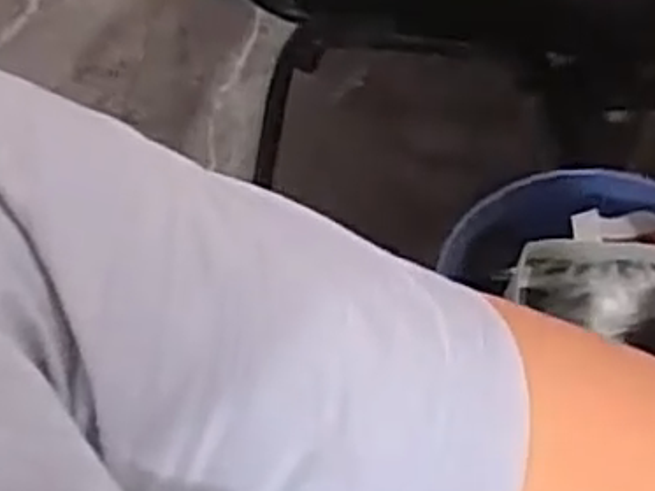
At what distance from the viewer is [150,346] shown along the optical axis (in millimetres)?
219

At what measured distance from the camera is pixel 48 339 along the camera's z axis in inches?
8.36

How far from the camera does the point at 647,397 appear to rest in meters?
0.29

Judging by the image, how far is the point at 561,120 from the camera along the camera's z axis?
58.09 inches

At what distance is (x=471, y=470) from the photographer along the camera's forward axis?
246 mm

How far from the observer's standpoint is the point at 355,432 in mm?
235
